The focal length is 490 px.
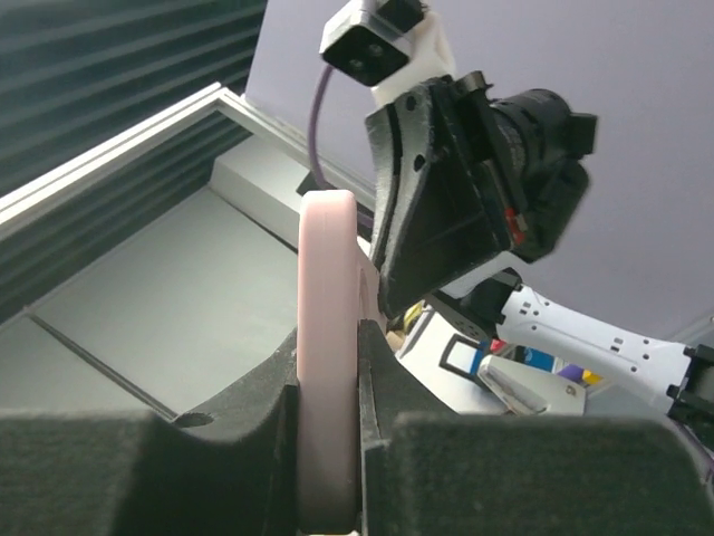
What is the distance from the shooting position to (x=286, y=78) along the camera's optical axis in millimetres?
850

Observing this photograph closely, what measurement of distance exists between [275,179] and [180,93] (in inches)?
38.34

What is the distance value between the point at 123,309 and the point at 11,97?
1.42m

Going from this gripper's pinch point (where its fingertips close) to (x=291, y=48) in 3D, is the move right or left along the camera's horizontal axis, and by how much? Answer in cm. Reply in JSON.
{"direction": "left", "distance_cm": 10.4}

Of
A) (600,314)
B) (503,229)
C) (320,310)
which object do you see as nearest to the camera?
(320,310)

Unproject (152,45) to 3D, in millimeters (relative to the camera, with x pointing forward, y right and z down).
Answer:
(2478, -1056, -1148)

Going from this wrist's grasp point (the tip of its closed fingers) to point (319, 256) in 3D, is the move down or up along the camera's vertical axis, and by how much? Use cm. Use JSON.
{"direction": "up", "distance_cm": 2.1}

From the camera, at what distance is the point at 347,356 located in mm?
99

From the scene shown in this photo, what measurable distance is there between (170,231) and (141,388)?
3.789 feet

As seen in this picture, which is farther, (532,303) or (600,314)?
(600,314)

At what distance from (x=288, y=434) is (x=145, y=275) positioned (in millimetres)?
3428

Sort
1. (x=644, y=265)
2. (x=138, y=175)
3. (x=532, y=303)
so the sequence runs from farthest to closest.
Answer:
(x=138, y=175) → (x=644, y=265) → (x=532, y=303)

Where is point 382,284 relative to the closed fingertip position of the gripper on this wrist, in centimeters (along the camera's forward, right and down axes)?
(7.6, 1.7, -1.0)

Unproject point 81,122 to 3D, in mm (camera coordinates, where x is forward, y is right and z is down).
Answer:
(2381, -1363, -721)

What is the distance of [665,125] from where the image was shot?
0.62 meters

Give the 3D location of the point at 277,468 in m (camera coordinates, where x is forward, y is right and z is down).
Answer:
(0.072, -0.012, 0.030)

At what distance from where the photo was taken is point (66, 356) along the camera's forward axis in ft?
9.23

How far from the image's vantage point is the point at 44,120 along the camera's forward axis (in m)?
2.19

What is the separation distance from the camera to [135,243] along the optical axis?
3315 mm

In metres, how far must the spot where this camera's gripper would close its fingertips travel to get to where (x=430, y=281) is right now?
0.10

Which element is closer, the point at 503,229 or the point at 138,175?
the point at 503,229

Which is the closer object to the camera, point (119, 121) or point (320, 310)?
point (320, 310)

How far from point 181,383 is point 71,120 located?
156.3 centimetres

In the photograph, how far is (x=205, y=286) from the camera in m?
3.32

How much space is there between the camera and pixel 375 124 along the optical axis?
283 millimetres

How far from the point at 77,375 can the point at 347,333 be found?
3179mm

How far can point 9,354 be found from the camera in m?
2.72
